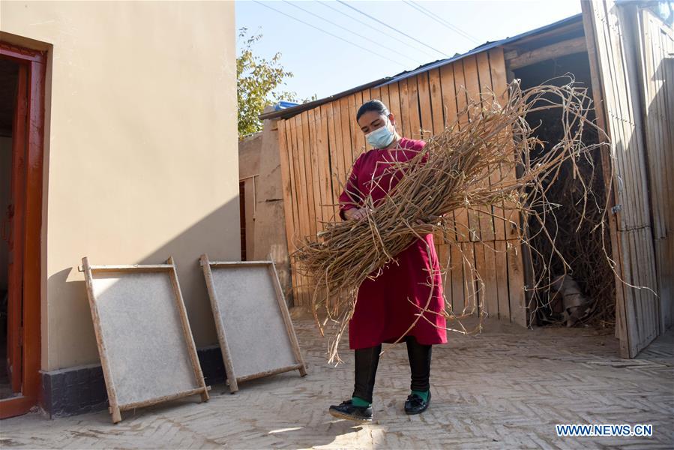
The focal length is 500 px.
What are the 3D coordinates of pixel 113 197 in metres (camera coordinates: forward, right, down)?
(3.43, -1.53, -0.19)

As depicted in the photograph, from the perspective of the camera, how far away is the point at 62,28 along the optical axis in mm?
3314

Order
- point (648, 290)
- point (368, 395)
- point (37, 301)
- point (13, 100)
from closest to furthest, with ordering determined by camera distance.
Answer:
point (368, 395) < point (37, 301) < point (648, 290) < point (13, 100)

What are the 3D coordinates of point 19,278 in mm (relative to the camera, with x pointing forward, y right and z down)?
(3311, -2100, 354)

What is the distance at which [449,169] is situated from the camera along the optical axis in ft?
8.34

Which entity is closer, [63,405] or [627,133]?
[63,405]

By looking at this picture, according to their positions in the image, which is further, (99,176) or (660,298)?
(660,298)

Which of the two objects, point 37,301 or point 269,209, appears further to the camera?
point 269,209

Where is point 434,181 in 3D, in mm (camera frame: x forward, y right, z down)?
(2568, 500, -221)

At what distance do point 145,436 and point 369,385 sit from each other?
123 centimetres

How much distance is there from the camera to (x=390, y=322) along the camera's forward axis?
279cm

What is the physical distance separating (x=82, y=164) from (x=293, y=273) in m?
4.45

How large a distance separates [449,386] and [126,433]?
2029 mm

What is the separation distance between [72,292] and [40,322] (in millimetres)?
284

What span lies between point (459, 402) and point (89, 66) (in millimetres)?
3260

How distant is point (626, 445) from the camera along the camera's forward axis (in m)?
2.26

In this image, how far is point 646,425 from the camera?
249cm

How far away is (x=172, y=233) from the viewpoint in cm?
373

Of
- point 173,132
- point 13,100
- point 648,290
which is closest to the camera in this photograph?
point 173,132

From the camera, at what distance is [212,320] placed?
389cm

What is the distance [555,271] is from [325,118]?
3637 millimetres

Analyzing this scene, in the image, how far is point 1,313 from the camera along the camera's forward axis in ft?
19.8

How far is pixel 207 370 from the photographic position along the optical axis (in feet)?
12.3
